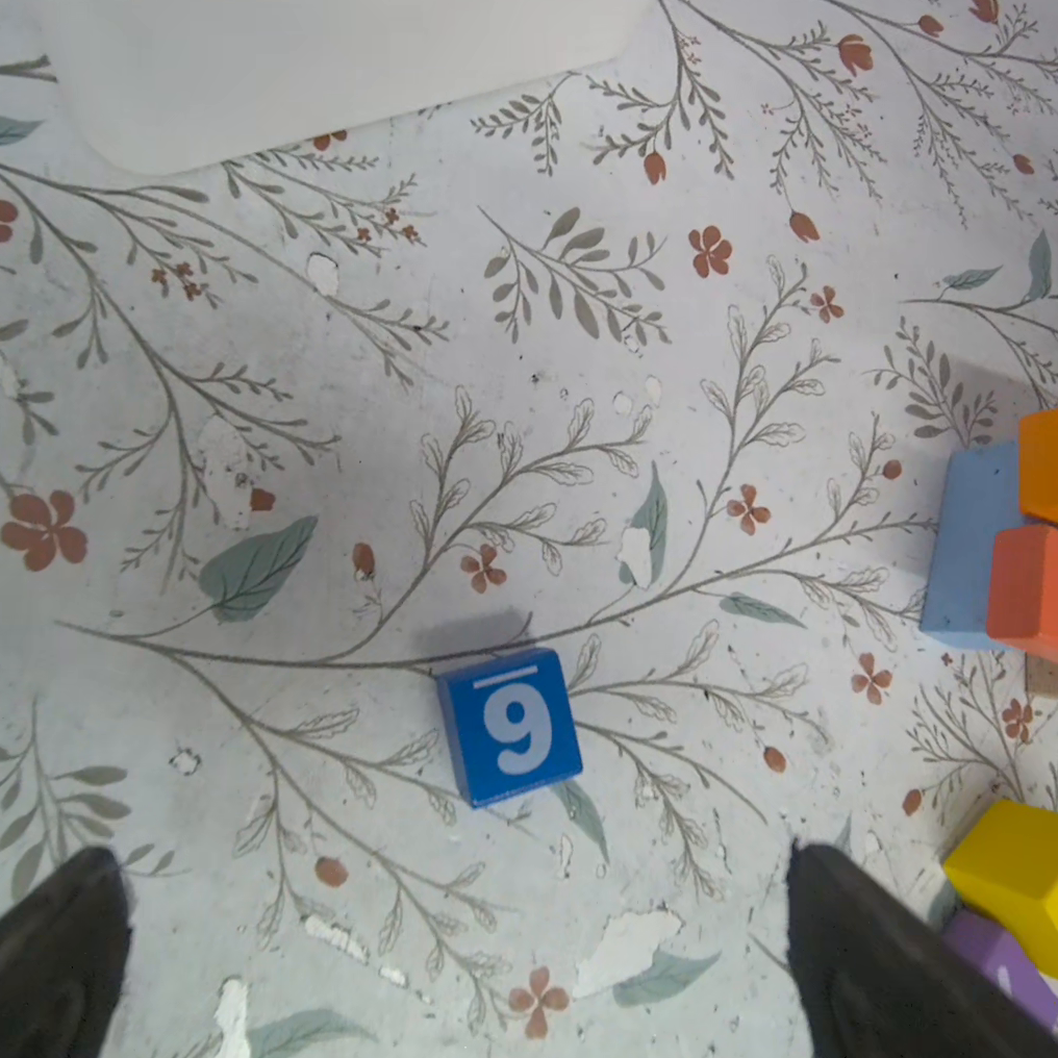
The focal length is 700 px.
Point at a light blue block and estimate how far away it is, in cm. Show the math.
Pixel: (512, 734)
Opposite edges: (450, 742), (571, 713)
Apparent span = sqrt((571 - 450)**2 + (742 - 713)**2) = 124 px
Real span ~ 3.1 cm
Depth = focal length * real span / apparent span = 700 * 3.1 / 124 = 17.5 cm
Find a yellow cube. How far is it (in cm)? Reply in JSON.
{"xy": [1033, 868], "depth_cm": 19.5}
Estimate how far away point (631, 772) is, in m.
0.195
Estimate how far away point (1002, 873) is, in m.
0.199
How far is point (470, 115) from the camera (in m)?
0.216
